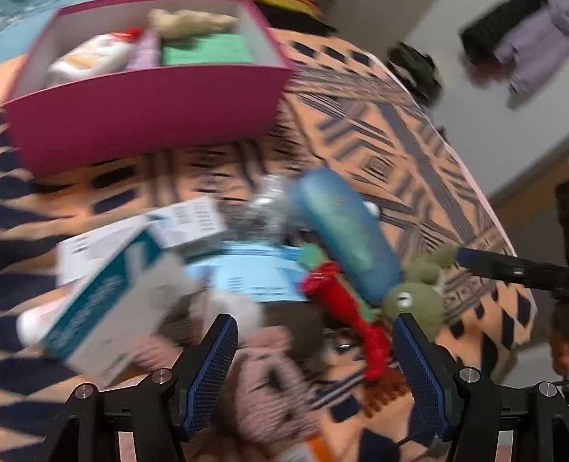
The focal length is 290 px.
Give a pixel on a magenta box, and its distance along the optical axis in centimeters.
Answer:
(150,115), 23.7 centimeters

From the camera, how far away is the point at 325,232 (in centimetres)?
27.5

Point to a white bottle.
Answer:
(93, 57)

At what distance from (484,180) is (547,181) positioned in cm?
38.2

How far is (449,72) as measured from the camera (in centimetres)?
130.7

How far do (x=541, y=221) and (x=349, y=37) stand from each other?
1.897 m

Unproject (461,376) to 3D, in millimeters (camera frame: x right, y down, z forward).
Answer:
(51, 43, 65)

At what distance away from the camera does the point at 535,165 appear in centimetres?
101.6

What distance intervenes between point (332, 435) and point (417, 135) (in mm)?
507

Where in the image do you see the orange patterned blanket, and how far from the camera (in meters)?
(408,139), 0.466 meters

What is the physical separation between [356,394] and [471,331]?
20.6cm

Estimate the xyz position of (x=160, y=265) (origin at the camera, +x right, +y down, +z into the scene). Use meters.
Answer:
(-0.083, 0.022, 0.180)

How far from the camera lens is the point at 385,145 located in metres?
0.429

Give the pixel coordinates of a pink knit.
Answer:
(267, 383)

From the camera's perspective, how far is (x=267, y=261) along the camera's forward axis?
0.800 feet

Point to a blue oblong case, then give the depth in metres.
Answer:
[347, 233], 0.270 metres

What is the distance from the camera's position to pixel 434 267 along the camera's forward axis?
10.31 inches

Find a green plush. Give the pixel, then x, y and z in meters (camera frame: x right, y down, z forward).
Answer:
(417, 298), at (0.119, 0.061, 0.235)

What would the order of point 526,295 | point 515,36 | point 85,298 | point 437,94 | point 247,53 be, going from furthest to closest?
point 437,94
point 515,36
point 526,295
point 247,53
point 85,298

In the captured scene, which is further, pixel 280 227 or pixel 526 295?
pixel 526 295

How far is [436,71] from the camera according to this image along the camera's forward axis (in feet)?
4.272

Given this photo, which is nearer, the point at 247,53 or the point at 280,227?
the point at 280,227

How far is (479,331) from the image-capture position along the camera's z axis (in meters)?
0.323
